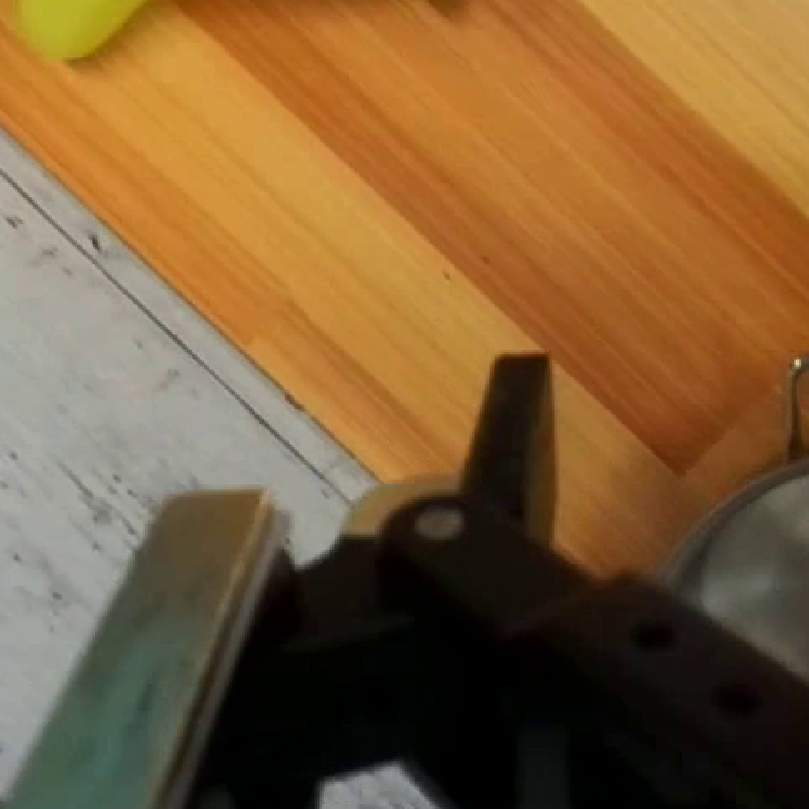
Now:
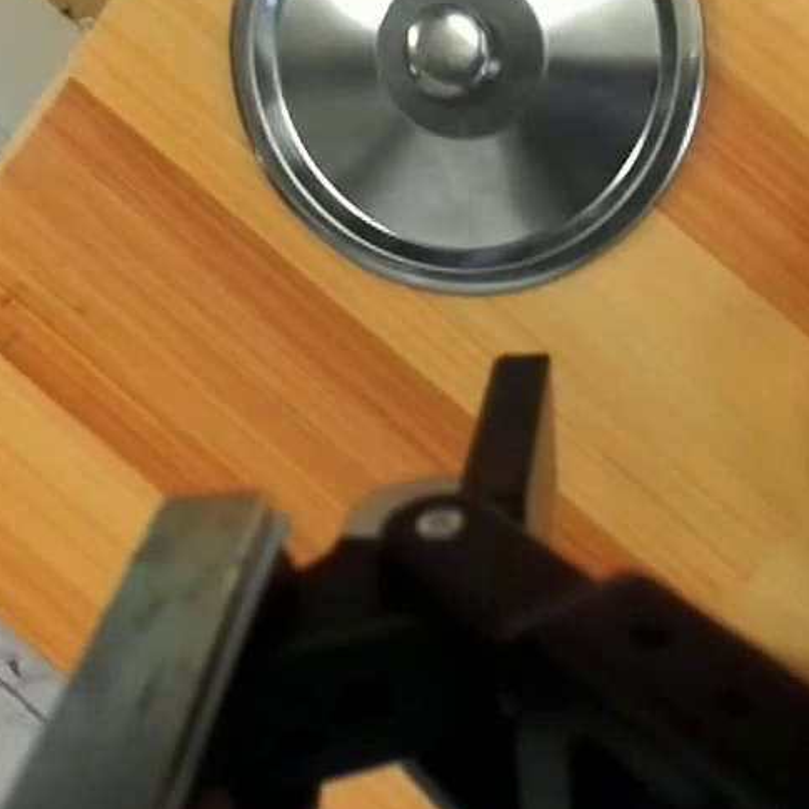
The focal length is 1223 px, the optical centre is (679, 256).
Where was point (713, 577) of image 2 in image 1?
[808, 168]
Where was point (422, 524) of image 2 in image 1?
on the gripper
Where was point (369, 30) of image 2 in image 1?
out of view
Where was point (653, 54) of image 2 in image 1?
out of view
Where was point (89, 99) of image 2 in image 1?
out of view
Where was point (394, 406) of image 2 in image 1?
out of view
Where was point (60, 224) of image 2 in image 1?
out of view
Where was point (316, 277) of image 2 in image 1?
out of view
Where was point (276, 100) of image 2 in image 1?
out of view
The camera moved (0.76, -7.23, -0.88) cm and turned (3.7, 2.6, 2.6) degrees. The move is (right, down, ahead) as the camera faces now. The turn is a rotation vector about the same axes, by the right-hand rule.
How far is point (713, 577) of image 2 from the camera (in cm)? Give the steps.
Match in image 1: (808, 168)
Lens distortion: small
Without the rotation = (808, 168) rotated by (-3.7, -2.6, -2.6) degrees = (750, 243)
Parallax in y = 243 - 577 = -334 px
Pixels from centre = 243 - 256 = -13 px
Depth = (focal length · move down - pixels from centre · move ahead) / parallax = (1223 · (-7.23) - (-13) · (-0.88)) / (-334) = (-8842.29 - 11.44) / (-334) = -8853.73 / (-334) = 26.5 cm
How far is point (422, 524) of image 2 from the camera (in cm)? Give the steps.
Match in image 1: it moves with the camera, so can't triangulate
Depth ≈ 11.2 cm
